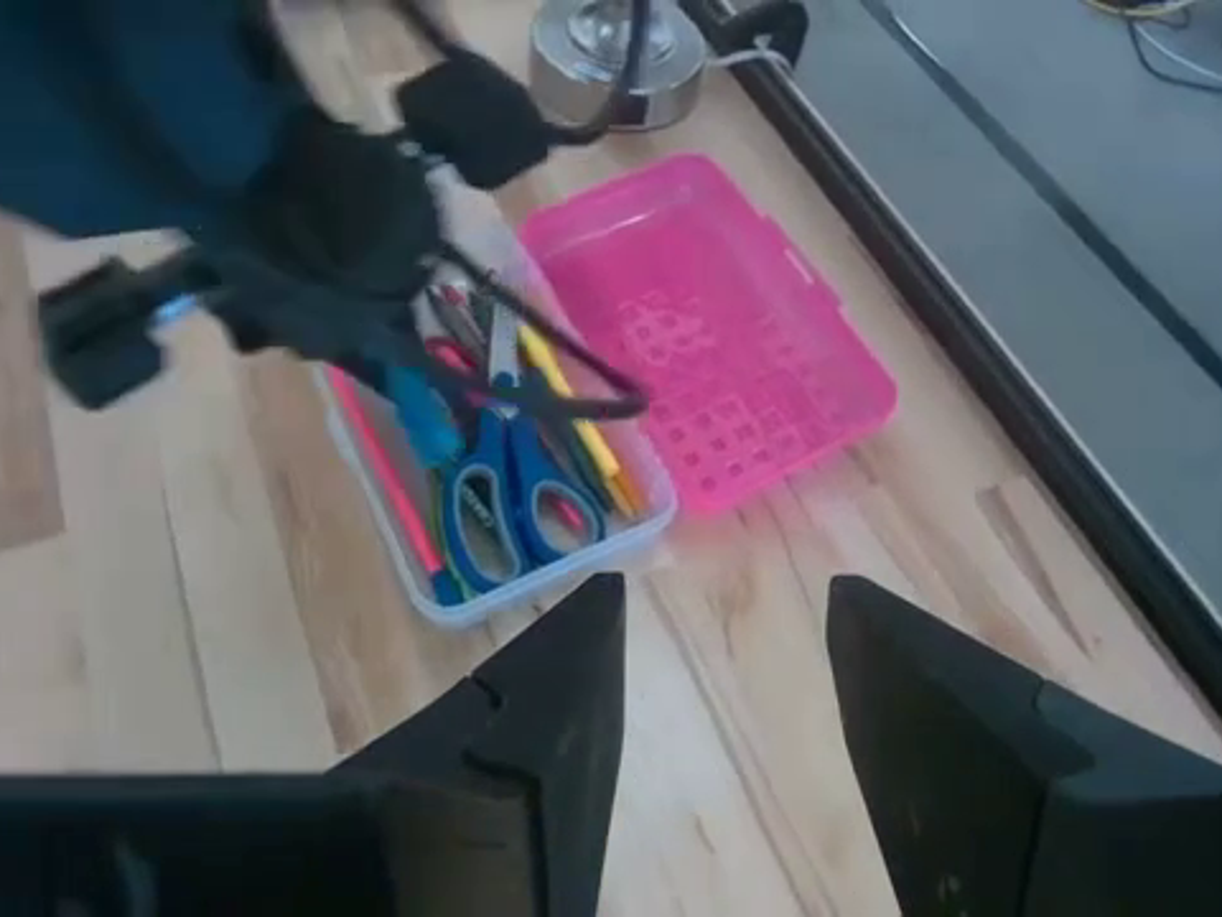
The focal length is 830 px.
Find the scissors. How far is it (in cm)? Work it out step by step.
Position in the image: (505, 469)
Edge pixels: (445, 546), (554, 462)
Apparent size = sqrt((554 - 445)^2 + (546 - 462)^2) = 138 px
Actual size: about 6.7 cm
Distance from the camera = focal length * actual size / apparent size = 830 * 6.7 / 138 = 40.3 cm
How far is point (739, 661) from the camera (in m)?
0.398
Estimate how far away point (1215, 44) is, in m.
2.478
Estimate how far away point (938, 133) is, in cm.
206.3
